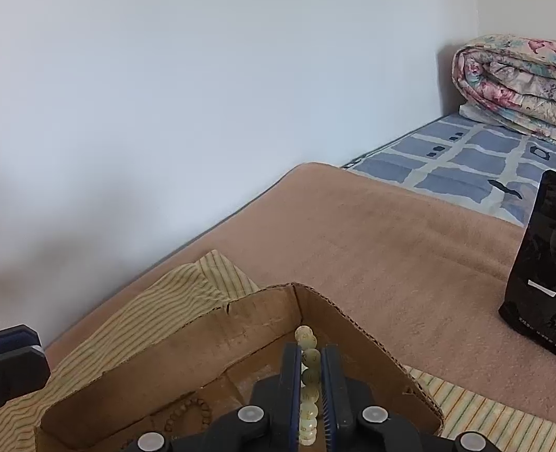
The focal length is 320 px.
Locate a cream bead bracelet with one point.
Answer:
(309,386)

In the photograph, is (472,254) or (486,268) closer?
(486,268)

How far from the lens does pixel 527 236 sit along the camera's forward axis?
8.34 inches

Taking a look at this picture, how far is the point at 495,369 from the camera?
205mm

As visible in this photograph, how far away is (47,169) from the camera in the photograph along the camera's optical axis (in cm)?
30.2

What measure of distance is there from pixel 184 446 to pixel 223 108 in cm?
44.1

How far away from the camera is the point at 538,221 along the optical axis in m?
0.203

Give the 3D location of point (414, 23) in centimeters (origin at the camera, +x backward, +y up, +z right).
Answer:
(-67.3, 55.3, 34.0)

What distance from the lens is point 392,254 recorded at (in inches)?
14.05

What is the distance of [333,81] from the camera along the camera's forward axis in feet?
1.850

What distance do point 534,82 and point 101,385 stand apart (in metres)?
1.097

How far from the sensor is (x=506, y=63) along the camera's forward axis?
656 millimetres

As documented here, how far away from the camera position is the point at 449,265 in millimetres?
324

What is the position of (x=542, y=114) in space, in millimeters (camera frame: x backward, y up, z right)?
(-641, 352, 732)

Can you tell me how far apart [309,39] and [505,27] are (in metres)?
1.088

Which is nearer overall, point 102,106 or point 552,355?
point 552,355

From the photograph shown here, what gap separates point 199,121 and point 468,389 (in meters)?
0.441

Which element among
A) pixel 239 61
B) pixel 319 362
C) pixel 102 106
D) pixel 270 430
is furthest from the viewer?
pixel 239 61
